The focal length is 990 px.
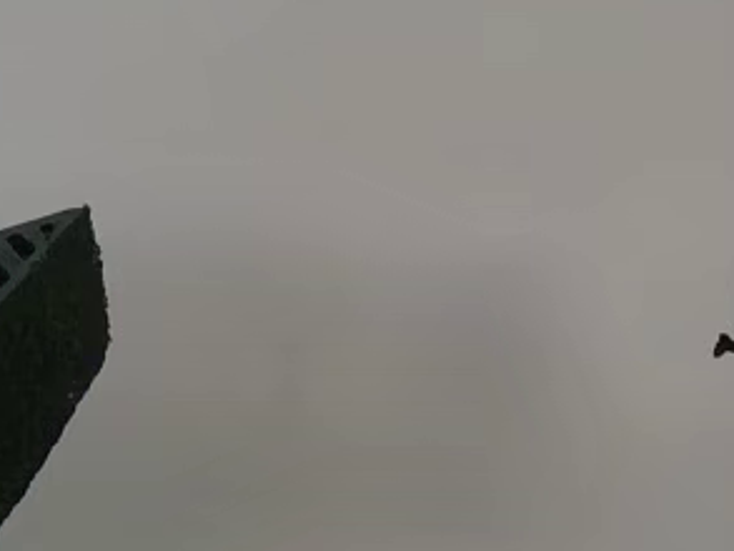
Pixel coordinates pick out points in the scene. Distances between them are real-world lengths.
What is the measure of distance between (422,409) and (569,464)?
4.7cm

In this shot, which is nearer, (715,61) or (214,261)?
(214,261)

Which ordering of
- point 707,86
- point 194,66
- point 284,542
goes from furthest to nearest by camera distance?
point 194,66
point 707,86
point 284,542

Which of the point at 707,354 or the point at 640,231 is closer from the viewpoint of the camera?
the point at 707,354

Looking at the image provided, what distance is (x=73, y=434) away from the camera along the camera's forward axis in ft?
1.01

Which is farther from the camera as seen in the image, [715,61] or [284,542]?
[715,61]

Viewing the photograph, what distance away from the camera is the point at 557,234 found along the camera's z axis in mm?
333

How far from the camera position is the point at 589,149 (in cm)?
35.4

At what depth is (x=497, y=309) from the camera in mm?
318

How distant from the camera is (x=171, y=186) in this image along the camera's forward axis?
36.3cm

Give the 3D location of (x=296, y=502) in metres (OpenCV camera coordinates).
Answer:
(-0.019, 0.065, 0.289)

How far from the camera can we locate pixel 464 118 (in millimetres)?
368

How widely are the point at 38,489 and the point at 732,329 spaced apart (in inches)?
8.50

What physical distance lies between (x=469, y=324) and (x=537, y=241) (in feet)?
0.13

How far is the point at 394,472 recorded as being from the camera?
0.952 ft

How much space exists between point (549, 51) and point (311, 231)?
4.89 inches

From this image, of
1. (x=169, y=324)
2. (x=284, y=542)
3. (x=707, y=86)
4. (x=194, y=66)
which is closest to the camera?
(x=284, y=542)

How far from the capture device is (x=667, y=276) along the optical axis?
0.32 m

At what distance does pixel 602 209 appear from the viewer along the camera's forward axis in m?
0.34

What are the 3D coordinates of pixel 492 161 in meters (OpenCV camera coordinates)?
(0.046, -0.041, 0.354)

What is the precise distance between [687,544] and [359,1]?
10.08 inches

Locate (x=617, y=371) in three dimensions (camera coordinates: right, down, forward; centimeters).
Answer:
(7.8, 3.0, 30.1)

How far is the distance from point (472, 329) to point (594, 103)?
110 millimetres
